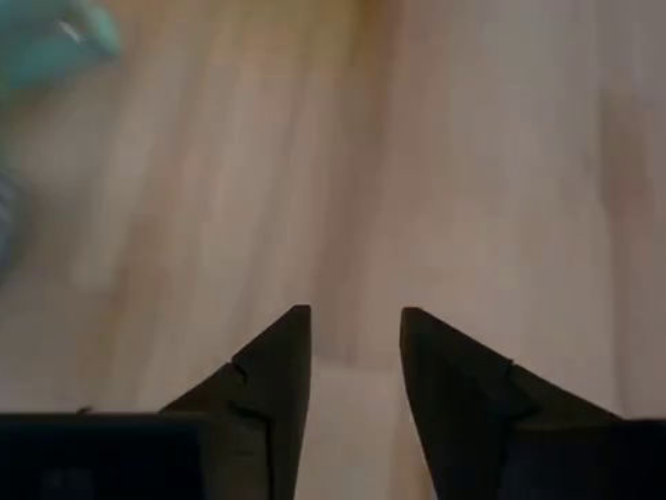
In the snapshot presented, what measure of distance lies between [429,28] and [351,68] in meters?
0.054

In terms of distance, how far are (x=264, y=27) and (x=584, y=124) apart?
186 millimetres

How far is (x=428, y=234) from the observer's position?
0.719ft

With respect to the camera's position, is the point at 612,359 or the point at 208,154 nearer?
the point at 612,359

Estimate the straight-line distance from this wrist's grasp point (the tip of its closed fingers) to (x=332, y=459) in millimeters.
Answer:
101

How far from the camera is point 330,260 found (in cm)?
21.4

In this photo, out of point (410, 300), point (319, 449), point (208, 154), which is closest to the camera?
point (319, 449)

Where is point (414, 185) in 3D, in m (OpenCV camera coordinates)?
(0.041, -0.032, 0.228)

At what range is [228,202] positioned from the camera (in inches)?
8.81

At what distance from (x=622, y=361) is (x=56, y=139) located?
29.8cm

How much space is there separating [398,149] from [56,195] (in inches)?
6.96

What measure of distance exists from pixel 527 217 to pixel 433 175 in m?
0.050

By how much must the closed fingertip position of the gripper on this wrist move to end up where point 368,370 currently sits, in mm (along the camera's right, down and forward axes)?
(8, 33, 88)

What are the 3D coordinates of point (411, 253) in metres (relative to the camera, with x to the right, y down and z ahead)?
(0.037, 0.002, 0.216)

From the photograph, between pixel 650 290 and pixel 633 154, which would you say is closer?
pixel 650 290

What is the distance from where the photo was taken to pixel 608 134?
239mm

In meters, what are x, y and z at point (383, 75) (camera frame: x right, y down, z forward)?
(0.028, -0.096, 0.250)

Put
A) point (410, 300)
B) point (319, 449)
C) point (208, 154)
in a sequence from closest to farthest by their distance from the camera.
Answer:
point (319, 449)
point (410, 300)
point (208, 154)

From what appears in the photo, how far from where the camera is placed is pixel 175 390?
0.193 metres

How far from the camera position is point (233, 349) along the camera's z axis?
20.0cm

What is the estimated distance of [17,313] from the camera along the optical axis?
20.4 cm

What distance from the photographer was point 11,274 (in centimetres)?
21.0

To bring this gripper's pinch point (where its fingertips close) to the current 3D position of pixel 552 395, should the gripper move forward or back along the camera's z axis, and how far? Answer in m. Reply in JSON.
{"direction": "back", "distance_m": 0.044}

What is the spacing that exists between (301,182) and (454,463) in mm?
171

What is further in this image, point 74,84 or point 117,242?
point 74,84

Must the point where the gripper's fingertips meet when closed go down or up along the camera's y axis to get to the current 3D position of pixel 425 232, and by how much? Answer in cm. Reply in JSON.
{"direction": "up", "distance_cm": 2.8}

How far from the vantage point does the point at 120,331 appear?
0.202 metres
